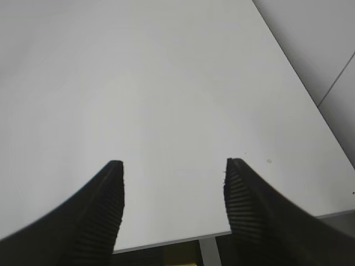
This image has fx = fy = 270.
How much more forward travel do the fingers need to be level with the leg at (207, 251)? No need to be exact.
18 centimeters.
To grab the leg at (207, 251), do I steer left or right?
Right.
